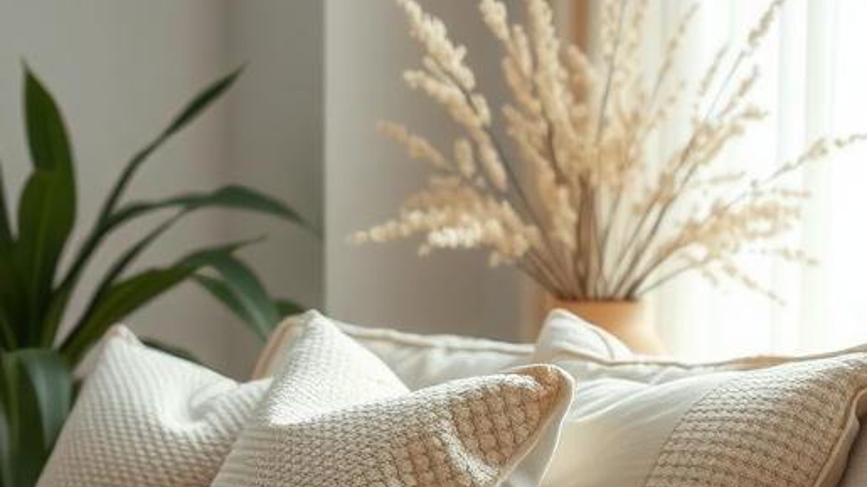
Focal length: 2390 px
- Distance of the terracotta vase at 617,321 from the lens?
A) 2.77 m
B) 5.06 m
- A
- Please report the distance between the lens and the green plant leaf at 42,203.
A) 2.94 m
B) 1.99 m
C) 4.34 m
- A
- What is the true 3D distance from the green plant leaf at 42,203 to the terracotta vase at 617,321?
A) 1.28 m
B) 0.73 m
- B
